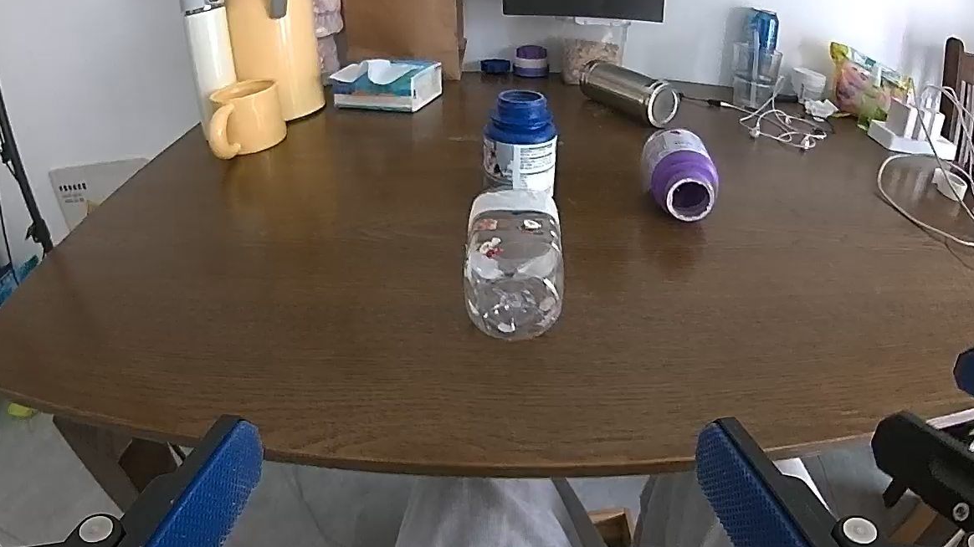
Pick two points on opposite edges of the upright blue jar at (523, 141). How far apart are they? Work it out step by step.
Real span ≈ 6.3 cm
Edge pixels: (482, 138), (557, 144)
Apparent span = √((557 - 482)² + (144 - 138)²) = 75 px
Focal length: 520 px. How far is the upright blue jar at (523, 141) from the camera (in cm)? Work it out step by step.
Depth = focal length · real span / apparent span = 520 · 6.3 / 75 = 43.7 cm
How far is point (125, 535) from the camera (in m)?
0.061
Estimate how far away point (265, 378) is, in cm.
29.4
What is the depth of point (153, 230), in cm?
44.7
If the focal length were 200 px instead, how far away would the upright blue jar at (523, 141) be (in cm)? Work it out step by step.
Depth = focal length · real span / apparent span = 200 · 6.3 / 75 = 16.8 cm
